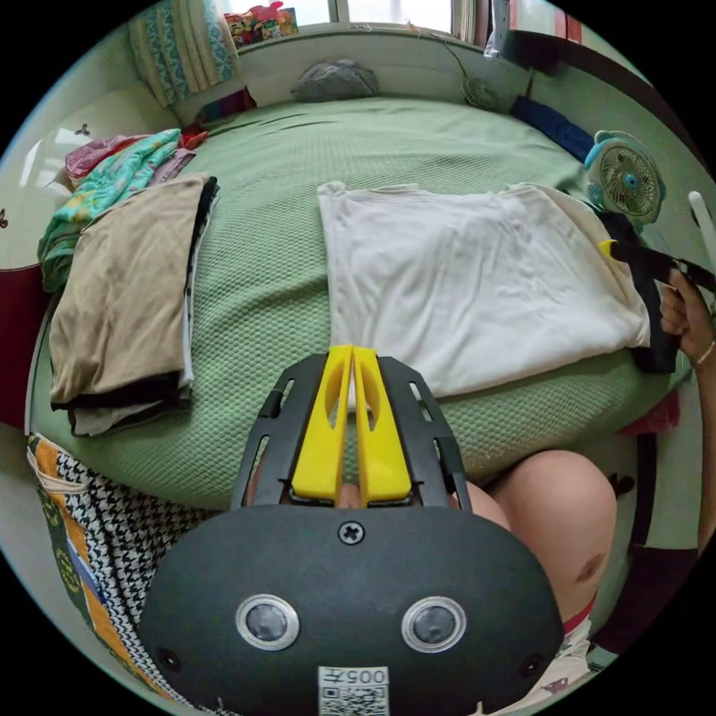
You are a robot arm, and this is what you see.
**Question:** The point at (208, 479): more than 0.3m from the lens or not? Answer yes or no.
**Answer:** no

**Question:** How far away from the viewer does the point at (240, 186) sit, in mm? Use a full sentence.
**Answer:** The estimated depth of the point at (240, 186) from the camera is 278mm.

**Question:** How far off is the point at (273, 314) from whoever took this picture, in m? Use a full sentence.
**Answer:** The estimated depth of the point at (273, 314) from the camera is 0.20m.

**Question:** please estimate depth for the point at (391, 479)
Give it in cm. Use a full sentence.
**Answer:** Looking through the camera, the point at (391, 479) is about 6cm away.

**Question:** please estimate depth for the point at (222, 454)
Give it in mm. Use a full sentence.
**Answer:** The range from the camera to the point at (222, 454) is 168mm.

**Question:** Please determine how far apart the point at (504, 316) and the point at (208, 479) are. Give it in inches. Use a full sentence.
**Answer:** The point at (504, 316) and the point at (208, 479) sit about 13in from each other.

